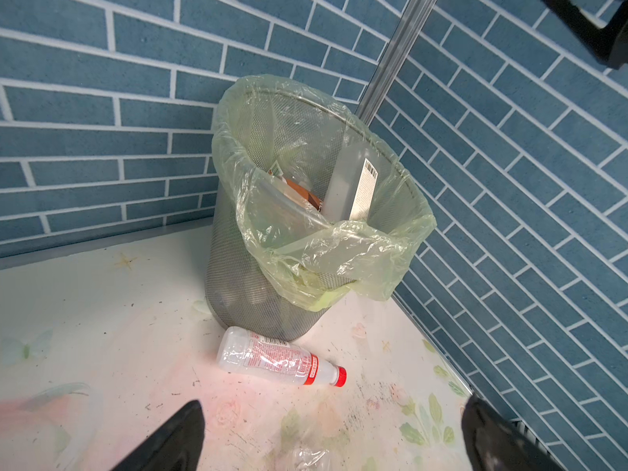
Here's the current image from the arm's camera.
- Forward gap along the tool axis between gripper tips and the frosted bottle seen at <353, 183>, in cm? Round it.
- Roughly 29 cm
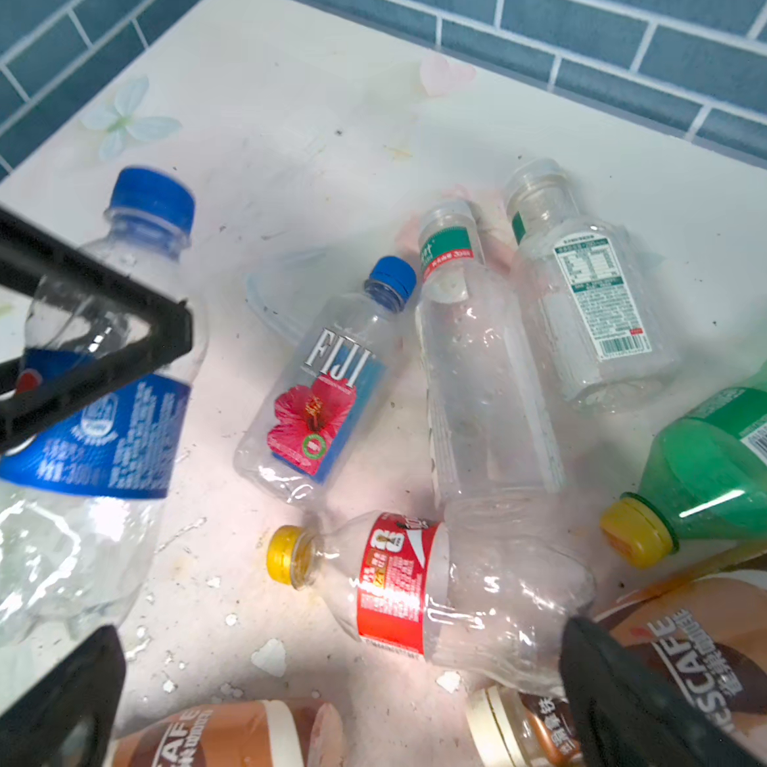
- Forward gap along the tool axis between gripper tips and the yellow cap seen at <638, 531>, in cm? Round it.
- Roughly 10 cm
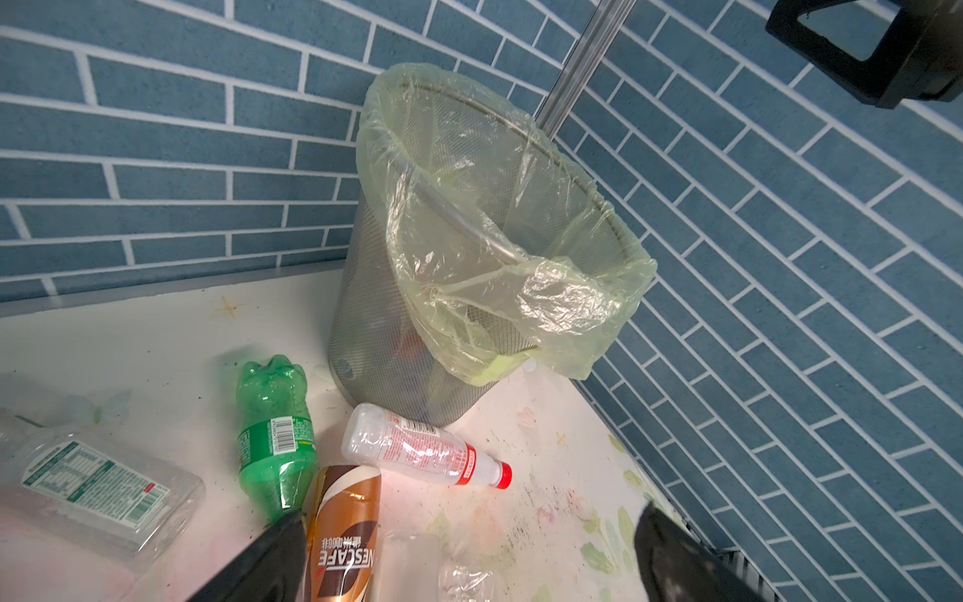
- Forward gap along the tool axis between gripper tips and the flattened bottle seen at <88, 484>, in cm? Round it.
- Roughly 10 cm
